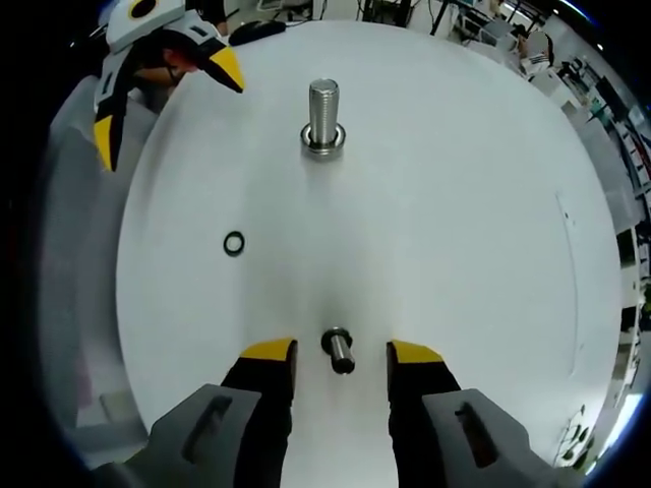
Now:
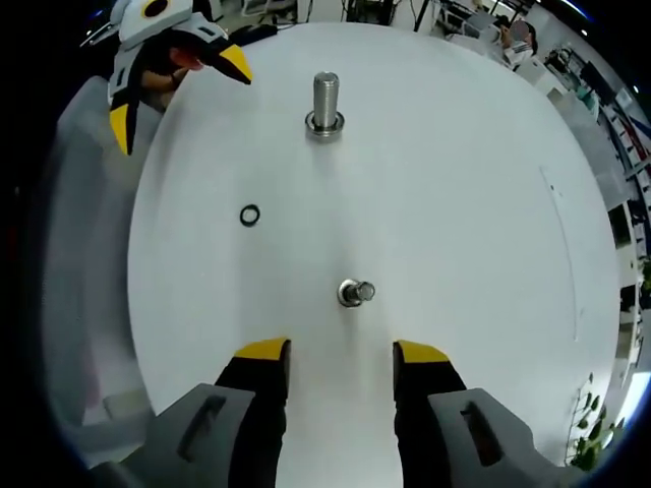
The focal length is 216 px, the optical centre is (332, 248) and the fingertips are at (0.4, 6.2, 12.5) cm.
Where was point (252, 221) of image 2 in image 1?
[237, 249]
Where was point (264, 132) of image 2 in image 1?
[257, 145]
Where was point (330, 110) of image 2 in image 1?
[328, 124]
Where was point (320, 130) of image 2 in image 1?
[318, 147]
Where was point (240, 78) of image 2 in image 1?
[231, 86]
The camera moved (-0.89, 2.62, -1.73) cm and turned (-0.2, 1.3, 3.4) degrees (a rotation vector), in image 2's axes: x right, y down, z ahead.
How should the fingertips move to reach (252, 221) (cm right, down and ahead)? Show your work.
Same point in image 1: (237, 249)
Lens distortion: too large to triangulate
Depth by eye: about 16.5 cm
Right of the camera: about -6.4 cm
Down from the camera: about -2.2 cm
Offset = (right, down, depth) - fingertips = (-6.4, -2.2, 16.5) - (0.4, 6.2, 12.5) = (-6.8, -8.4, 4.0) cm
Is that point where the fingertips would close? no
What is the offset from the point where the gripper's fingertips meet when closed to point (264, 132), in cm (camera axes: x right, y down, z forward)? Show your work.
Same point in image 1: (257, 145)
Lens distortion: large, but it mostly cancels out here
Without the rotation = (257, 145) rotated by (0.2, -1.3, -3.4) degrees = (245, 148)
Disparity in x = 245 - 264 = -19 px
Pixels from centre = 245 - 332 = -87 px
Depth = (focal length * move right - pixels from centre * move ahead) / disparity = (216 * (-0.89) - (-87) * (-1.73)) / (-19) = (-192.24 - 150.51) / (-19) = -342.75 / (-19) = 18.0 cm
Right of the camera: about -6.6 cm
Down from the camera: about -11.2 cm
Offset = (right, down, depth) - fingertips = (-6.6, -11.2, 18.0) - (0.4, 6.2, 12.5) = (-7.0, -17.4, 5.5) cm
Is that point where the fingertips would close? no
